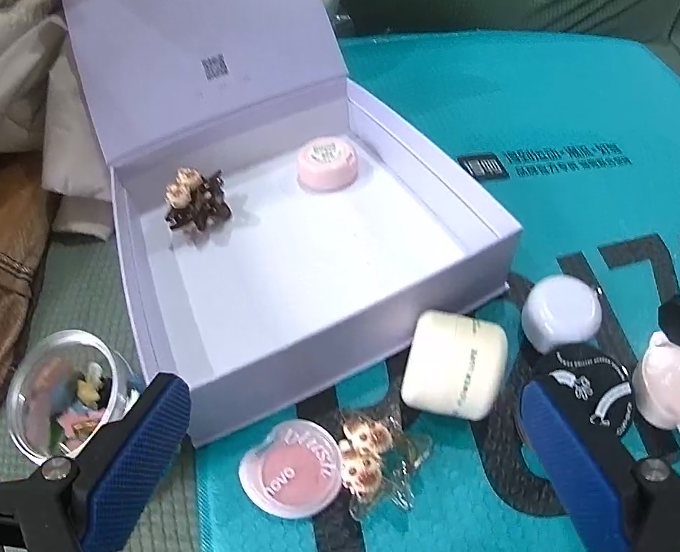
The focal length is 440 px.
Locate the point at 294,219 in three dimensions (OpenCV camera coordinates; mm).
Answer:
(-34, -42, 323)

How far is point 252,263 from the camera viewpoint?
301 millimetres

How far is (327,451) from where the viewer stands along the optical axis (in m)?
0.218

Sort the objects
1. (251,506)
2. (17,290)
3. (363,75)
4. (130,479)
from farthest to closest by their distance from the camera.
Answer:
(363,75) → (17,290) → (251,506) → (130,479)

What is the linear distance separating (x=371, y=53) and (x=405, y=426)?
1.419ft

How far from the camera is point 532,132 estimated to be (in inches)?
14.40

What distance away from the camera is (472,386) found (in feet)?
0.666

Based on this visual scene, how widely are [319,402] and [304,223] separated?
135 mm

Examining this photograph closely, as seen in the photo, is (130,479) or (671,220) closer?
(130,479)

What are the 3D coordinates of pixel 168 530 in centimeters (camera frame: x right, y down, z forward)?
(-9.8, 14.3, 20.3)

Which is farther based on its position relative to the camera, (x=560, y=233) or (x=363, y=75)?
(x=363, y=75)

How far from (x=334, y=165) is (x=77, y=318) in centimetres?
23.3

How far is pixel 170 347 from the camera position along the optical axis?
265mm

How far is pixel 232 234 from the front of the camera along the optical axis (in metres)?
0.318

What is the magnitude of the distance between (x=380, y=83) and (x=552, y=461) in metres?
0.431

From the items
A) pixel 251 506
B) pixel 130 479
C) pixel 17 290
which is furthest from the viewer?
pixel 17 290

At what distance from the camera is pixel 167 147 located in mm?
318

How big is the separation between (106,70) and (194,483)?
12.47 inches

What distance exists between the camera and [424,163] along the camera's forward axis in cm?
29.2

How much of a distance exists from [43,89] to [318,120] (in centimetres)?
25.6

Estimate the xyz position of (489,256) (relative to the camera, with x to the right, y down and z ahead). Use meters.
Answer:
(0.083, -0.011, 0.233)

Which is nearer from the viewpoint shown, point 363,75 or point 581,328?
point 581,328

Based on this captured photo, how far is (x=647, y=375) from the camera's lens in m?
0.200
